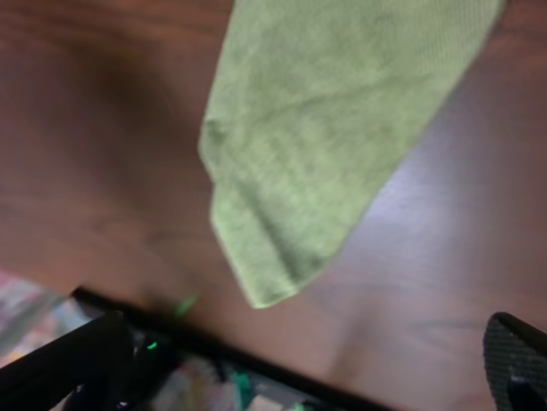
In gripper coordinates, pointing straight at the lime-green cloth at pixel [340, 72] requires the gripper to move up.
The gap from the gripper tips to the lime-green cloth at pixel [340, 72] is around 15.5cm.
